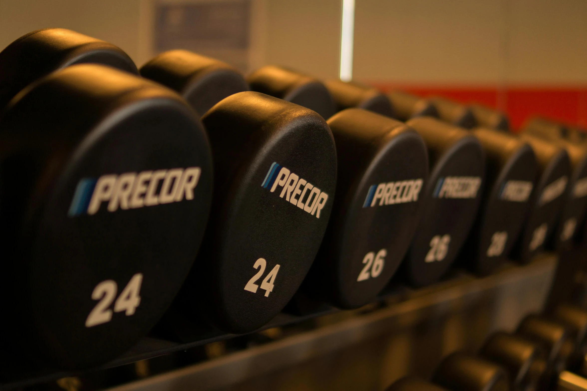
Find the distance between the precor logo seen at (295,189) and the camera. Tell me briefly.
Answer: Somewhere near 22.9 inches.
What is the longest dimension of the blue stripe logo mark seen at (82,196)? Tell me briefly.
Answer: Probably 1.0 inches.
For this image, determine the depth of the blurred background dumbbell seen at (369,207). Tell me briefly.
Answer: It's roughly 25.7 inches from the lens.
